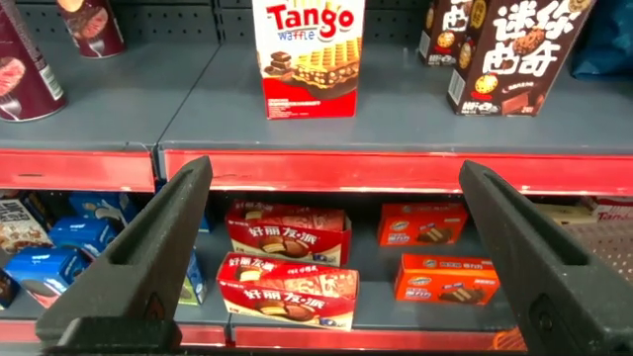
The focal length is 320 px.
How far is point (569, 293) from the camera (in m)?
0.068
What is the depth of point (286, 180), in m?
0.308
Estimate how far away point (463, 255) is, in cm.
65.0
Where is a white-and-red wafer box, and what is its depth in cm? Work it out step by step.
Position in the image: (308, 57)
Edges: (258, 59), (360, 59)
Size in pixels = 360 − 258 = 102 px
Physical size ≈ 9.5 cm
Distance = focal length × physical size ÷ size in pixels = 320 × 9.5 ÷ 102 = 29.8 cm
